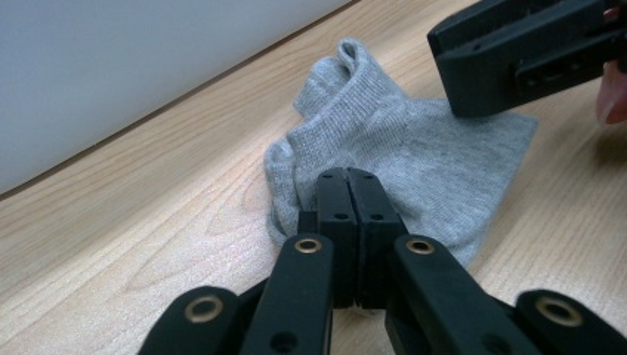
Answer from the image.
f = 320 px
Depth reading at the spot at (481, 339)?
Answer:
It's 4.4 centimetres away.
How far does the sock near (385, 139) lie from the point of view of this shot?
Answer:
Around 11.5 centimetres.
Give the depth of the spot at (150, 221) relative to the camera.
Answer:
The depth is 12.1 centimetres.
